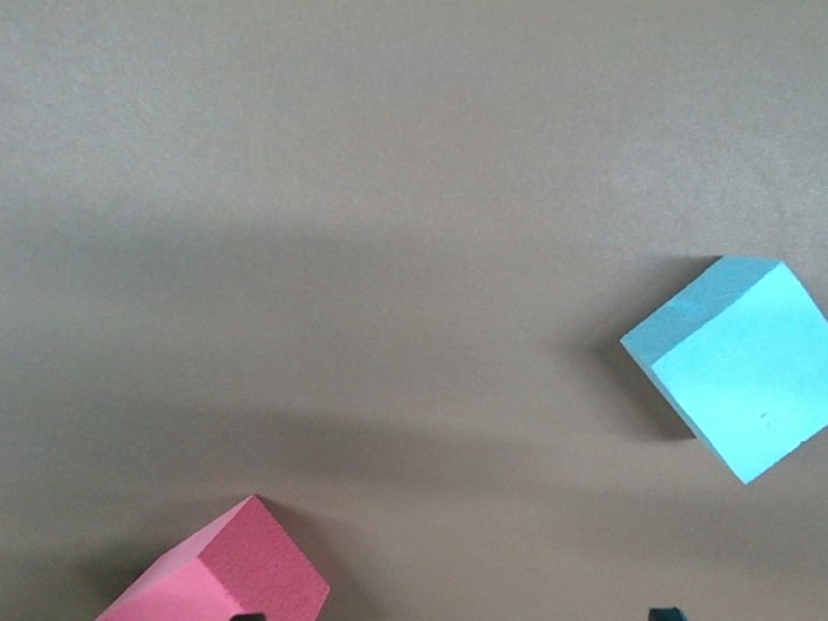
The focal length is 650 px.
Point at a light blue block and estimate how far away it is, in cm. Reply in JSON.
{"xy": [742, 352], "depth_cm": 23.0}
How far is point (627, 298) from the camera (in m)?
0.283
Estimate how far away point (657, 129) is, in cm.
26.6
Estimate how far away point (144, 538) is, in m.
0.309
